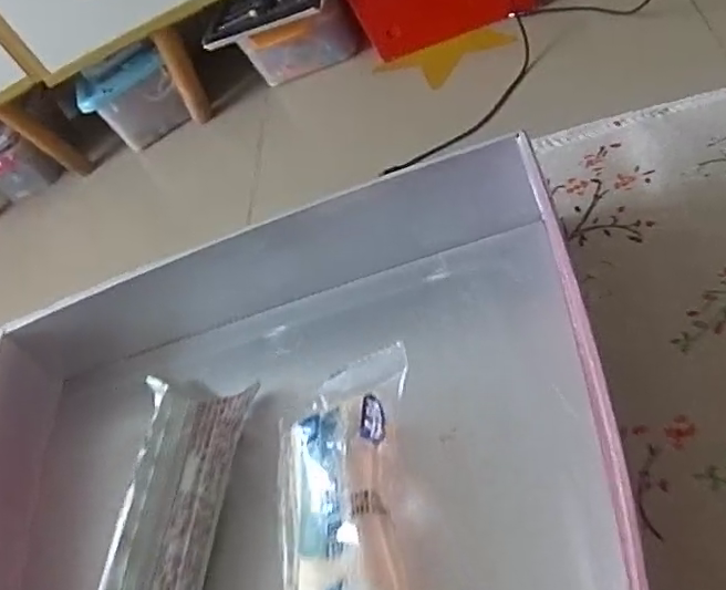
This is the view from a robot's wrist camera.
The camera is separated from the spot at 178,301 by 348 mm.
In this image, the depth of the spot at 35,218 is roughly 1235 mm.
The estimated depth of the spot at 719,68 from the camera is 808 mm.
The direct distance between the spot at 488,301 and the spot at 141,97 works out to 964 mm.
